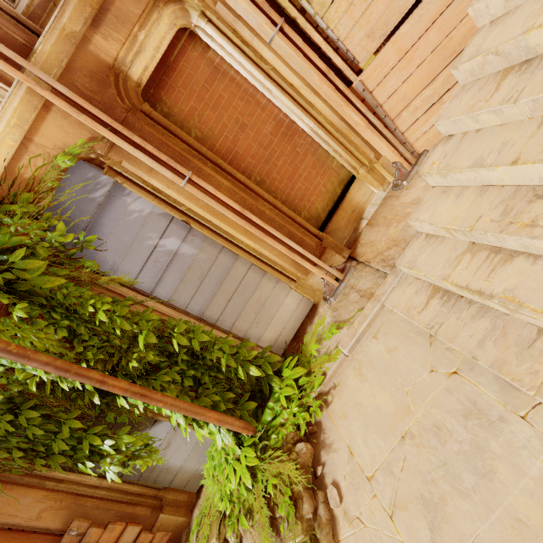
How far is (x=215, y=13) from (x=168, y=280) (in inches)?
139

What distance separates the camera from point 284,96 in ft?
12.8

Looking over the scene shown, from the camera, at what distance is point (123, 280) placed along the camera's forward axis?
11.9 feet

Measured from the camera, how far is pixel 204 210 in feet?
12.4

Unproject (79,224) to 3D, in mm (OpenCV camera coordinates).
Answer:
(-2466, -604, 3484)

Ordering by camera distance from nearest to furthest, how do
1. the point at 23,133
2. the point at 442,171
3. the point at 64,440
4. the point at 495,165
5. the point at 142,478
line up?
1. the point at 495,165
2. the point at 442,171
3. the point at 23,133
4. the point at 64,440
5. the point at 142,478

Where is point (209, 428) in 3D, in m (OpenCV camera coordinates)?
(-0.93, 2.35, 4.06)

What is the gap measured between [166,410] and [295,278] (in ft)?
8.78

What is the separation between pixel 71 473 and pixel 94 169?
4507 mm

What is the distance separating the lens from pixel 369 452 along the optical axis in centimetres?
280

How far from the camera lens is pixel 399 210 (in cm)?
421

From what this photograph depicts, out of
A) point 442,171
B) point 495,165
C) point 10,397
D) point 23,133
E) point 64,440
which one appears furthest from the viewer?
point 64,440

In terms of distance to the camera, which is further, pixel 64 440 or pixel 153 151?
pixel 64 440

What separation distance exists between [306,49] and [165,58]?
6.18ft

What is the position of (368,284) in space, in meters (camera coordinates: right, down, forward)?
(1.42, 0.19, 3.97)

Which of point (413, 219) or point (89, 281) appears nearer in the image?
point (413, 219)

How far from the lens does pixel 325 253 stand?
4422mm

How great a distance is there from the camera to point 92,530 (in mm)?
4180

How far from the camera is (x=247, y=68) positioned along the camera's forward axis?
373 centimetres

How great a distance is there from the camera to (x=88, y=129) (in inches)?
125

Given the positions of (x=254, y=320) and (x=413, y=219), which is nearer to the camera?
(x=413, y=219)

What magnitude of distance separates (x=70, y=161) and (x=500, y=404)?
16.0ft

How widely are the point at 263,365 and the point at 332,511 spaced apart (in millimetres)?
1913
